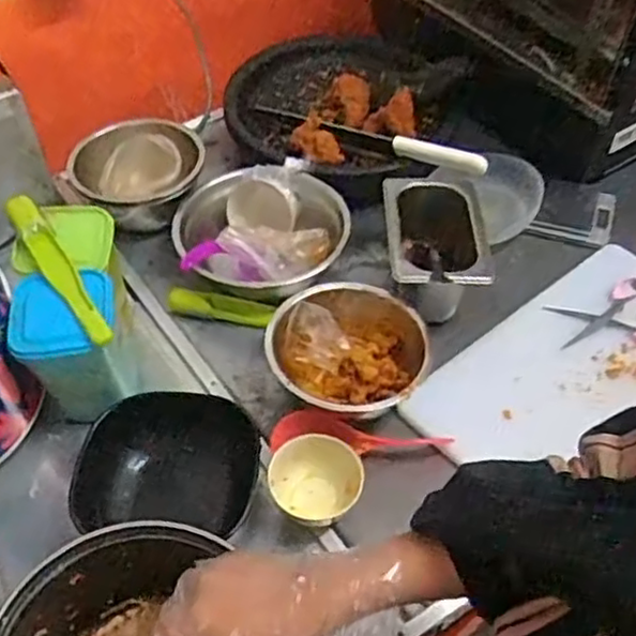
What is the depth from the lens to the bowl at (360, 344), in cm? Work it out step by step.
Opposite edges: (264, 351), (429, 351)
True size across the line of sight: about 18.1 cm
Apparent size = 429 - 264 = 165 px
Focal length: about 730 px
Distance = focal length * true size / apparent size = 730 * 18.1 / 165 = 80.1 cm
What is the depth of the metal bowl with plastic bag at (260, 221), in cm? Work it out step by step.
Opposite edges: (171, 229), (350, 229)
True size across the line of sight: about 22.3 cm
Apparent size = 350 - 171 = 179 px
Distance = focal length * true size / apparent size = 730 * 22.3 / 179 = 90.9 cm
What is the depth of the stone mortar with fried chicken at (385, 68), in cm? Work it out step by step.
Opposite edges: (223, 106), (470, 74)
True size across the line of sight: about 36.2 cm
Apparent size = sqrt((470 - 223)^2 + (106 - 74)^2) = 249 px
Distance = focal length * true size / apparent size = 730 * 36.2 / 249 = 106.1 cm
